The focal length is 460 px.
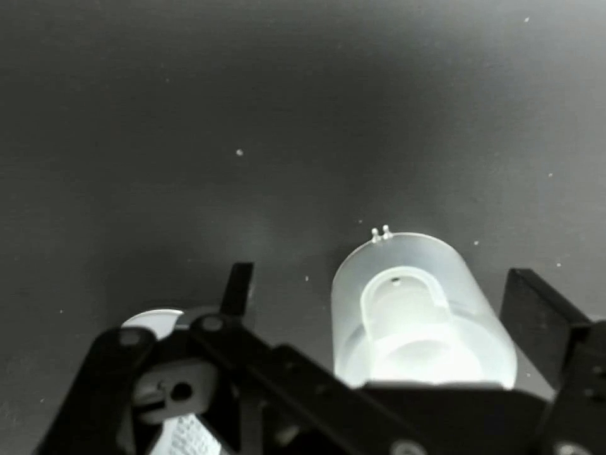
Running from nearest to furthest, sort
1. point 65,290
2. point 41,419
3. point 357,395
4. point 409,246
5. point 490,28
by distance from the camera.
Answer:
1. point 357,395
2. point 490,28
3. point 409,246
4. point 65,290
5. point 41,419

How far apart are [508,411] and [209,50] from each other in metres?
0.143

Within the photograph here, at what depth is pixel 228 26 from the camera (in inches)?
6.35

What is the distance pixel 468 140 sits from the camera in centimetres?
17.4

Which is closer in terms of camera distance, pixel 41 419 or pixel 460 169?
pixel 460 169

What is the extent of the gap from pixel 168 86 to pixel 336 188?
0.073m

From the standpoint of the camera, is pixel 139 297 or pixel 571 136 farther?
pixel 139 297

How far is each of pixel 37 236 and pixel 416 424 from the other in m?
0.175

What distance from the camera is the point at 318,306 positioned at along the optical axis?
0.203 meters

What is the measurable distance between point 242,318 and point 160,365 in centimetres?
2.6

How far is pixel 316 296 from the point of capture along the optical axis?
0.660 ft

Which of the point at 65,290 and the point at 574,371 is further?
the point at 65,290

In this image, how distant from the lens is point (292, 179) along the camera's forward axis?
0.594 feet

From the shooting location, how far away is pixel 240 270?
0.147m

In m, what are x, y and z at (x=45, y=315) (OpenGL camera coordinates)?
(-0.118, -0.040, -0.209)

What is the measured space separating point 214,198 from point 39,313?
0.102m

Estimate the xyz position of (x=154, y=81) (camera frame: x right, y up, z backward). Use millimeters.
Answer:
(-54, 53, -169)

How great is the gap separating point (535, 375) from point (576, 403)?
5.82 inches

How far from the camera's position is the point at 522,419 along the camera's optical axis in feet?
0.287

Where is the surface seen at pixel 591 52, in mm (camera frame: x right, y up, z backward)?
(99, 61, -162)

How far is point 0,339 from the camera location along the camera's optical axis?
21.5 centimetres

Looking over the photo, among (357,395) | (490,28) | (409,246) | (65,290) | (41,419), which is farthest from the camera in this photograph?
(41,419)

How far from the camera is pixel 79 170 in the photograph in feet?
0.598
